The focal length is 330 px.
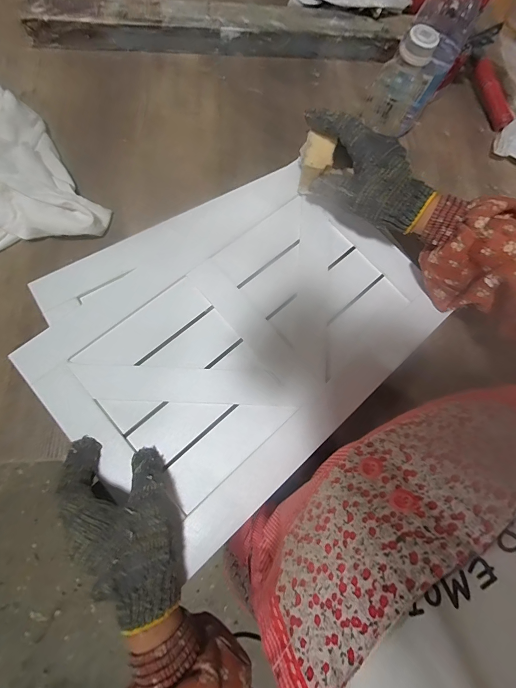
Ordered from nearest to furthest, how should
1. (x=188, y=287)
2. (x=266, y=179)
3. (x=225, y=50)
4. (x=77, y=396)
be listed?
(x=77, y=396), (x=188, y=287), (x=266, y=179), (x=225, y=50)

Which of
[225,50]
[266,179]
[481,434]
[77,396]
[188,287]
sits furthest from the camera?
[225,50]

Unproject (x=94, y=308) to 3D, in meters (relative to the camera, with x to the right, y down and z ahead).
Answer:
(-0.180, -0.040, 0.356)

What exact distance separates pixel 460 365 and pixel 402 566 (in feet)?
1.05

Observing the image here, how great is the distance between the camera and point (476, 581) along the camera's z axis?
0.17m

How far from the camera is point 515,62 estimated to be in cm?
51.3

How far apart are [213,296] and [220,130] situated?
264 millimetres

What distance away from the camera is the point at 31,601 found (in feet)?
3.28

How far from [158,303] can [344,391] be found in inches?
8.81

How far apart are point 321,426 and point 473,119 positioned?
57.5 centimetres

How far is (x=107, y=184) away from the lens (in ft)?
1.39

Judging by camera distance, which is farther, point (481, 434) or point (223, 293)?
point (223, 293)

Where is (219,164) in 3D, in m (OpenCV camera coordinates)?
(-0.054, -0.246, 0.444)

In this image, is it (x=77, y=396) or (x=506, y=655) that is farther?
(x=77, y=396)

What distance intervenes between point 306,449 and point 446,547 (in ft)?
0.53

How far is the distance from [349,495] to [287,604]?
0.08m

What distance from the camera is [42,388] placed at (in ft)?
1.04

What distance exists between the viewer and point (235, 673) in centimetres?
25.0

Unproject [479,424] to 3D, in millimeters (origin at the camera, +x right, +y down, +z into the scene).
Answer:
(150, 54, 232)

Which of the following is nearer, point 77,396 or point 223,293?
point 77,396

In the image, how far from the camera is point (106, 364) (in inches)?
13.12

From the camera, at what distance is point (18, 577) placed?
1.04 meters

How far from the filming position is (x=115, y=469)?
30.5 centimetres
